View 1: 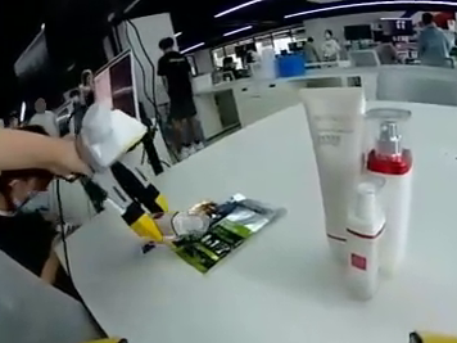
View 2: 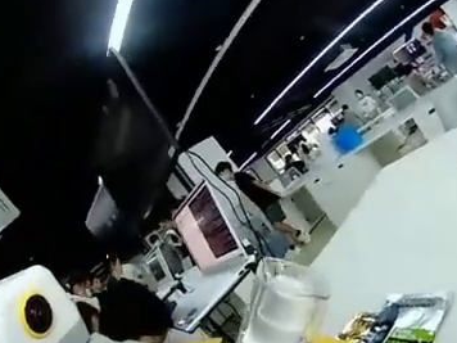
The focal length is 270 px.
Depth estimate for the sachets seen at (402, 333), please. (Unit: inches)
roughly 9.3 in

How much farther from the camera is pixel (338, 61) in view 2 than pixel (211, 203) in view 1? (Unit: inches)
173.2 in

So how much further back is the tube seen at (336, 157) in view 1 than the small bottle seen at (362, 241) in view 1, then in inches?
roughly 1.7 in

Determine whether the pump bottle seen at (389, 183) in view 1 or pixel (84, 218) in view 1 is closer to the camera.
the pump bottle seen at (389, 183) in view 1

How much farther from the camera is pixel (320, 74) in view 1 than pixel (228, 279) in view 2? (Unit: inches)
80.3 in

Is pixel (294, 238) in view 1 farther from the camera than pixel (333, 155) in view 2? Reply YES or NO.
NO

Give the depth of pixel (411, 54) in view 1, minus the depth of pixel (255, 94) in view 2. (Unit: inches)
-56.3 in

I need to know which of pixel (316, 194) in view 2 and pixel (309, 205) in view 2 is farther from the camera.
pixel (309, 205) in view 2

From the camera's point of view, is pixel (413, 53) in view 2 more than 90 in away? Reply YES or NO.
YES

